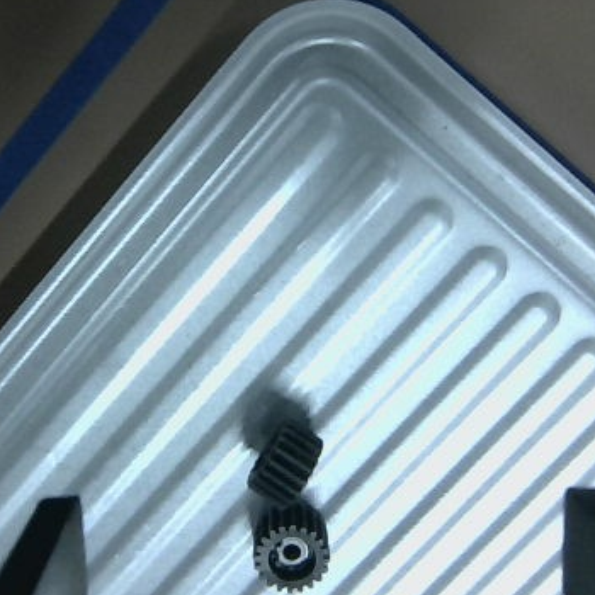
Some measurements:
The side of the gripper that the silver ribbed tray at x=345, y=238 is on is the right.
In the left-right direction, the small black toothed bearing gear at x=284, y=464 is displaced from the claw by 0.5 centimetres left.
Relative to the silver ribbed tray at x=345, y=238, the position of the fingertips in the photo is lower.
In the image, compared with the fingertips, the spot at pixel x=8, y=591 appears lower.
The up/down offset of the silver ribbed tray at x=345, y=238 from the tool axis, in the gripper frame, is 4.8 centimetres up.
